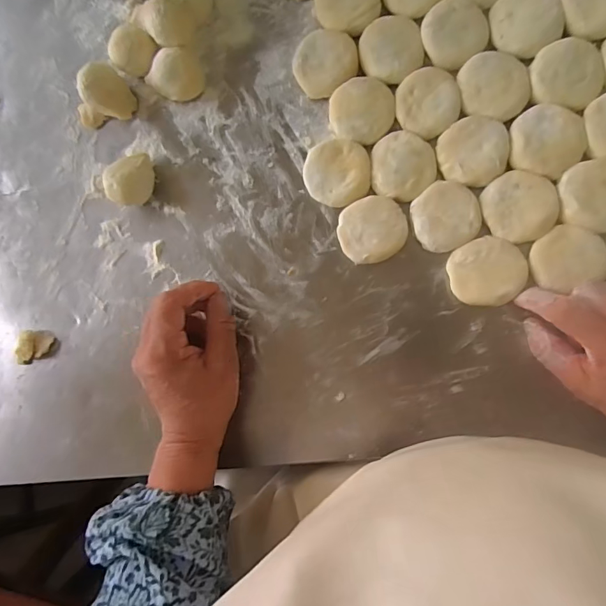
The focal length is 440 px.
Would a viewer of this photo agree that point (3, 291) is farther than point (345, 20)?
Yes

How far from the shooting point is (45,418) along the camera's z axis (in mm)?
430

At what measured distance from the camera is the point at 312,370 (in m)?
0.393

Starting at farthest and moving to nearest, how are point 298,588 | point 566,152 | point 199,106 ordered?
point 199,106
point 566,152
point 298,588

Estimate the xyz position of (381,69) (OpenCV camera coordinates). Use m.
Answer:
(0.068, -0.202, 0.377)

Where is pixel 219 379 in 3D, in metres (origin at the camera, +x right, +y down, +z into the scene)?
(-0.068, 0.062, 0.354)

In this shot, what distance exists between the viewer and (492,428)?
36.2 centimetres

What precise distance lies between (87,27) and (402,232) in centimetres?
36.8

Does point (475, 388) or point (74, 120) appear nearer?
point (475, 388)

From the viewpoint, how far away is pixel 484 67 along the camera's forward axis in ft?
1.191

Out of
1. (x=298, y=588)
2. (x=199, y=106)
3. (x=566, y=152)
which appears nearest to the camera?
(x=298, y=588)

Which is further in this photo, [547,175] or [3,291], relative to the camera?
[3,291]

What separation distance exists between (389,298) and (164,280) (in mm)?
210

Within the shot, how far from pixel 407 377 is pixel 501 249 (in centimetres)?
13.1

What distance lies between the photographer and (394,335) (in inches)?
14.97

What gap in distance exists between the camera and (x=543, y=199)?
0.349 metres

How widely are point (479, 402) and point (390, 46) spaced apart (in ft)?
1.025

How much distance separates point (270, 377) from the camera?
400 mm

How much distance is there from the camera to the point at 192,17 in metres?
0.395

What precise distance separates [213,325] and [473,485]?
0.741 ft

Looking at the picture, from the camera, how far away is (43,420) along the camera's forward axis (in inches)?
16.96

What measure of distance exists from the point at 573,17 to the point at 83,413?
55.4cm

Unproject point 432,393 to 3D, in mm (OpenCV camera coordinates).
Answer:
(110, 77, 372)
